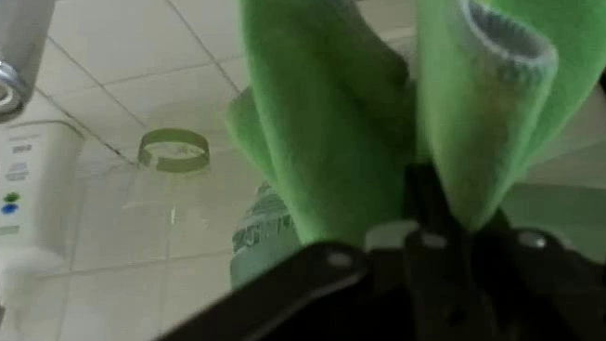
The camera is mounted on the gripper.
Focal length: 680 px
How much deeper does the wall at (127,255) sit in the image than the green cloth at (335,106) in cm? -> 52.5
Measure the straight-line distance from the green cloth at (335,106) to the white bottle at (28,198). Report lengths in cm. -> 52.0
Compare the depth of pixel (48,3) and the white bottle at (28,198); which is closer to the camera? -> pixel (48,3)
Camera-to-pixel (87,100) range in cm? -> 63.0
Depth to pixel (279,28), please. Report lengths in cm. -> 16.4
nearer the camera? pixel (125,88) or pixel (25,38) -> pixel (25,38)
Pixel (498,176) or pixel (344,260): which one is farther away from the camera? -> pixel (498,176)
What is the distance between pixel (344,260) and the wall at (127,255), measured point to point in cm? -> 60.7
